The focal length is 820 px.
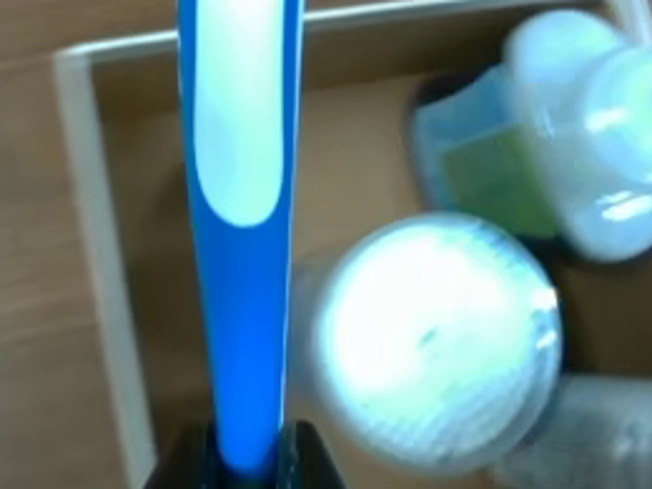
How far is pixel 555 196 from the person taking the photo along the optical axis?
258 millimetres

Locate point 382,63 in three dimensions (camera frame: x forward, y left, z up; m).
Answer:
(0.317, -0.021, 0.071)

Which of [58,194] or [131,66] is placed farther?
[58,194]

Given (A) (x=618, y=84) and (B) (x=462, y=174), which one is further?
(B) (x=462, y=174)

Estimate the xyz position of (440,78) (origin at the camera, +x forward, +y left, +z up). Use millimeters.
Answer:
(355, -49, 72)

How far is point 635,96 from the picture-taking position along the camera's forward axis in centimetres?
22.8

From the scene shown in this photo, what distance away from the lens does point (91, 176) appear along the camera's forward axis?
21.7 cm

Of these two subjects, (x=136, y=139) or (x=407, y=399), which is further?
(x=136, y=139)

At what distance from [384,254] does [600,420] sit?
0.08m

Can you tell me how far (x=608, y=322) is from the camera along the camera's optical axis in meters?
0.31

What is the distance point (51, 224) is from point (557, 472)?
0.20m

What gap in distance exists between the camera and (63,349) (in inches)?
12.15

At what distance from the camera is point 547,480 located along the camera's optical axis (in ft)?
0.94

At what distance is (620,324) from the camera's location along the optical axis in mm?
303

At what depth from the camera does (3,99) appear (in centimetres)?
30.6

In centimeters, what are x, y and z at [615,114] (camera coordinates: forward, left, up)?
(23.2, -8.0, 3.7)

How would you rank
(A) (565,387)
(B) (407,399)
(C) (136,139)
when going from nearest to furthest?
(B) (407,399) < (A) (565,387) < (C) (136,139)

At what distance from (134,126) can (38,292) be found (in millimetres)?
74

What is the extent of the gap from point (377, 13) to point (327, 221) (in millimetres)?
112

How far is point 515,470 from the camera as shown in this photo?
1.002 feet

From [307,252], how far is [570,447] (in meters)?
0.12

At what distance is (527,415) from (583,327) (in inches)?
2.54

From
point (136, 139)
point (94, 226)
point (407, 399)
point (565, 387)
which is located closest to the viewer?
point (94, 226)
